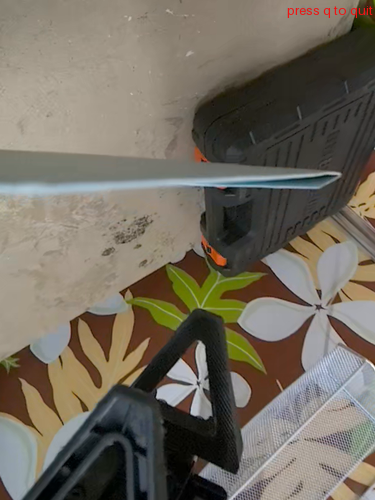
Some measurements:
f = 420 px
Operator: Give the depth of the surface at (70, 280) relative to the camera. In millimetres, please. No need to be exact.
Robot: 605 mm
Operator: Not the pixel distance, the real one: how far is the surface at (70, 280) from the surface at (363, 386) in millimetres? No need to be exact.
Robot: 423 mm
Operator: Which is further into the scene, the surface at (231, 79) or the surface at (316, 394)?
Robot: the surface at (316, 394)
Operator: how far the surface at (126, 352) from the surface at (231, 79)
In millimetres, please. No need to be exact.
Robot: 498 mm
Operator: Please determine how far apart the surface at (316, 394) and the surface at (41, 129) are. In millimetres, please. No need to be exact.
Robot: 466 mm
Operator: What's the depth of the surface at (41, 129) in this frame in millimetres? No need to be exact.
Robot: 361 mm
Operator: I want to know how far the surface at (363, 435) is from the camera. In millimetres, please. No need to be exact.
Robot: 687 mm
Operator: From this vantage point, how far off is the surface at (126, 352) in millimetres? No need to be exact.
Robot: 760 mm
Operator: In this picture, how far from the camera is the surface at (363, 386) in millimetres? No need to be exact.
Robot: 655 mm
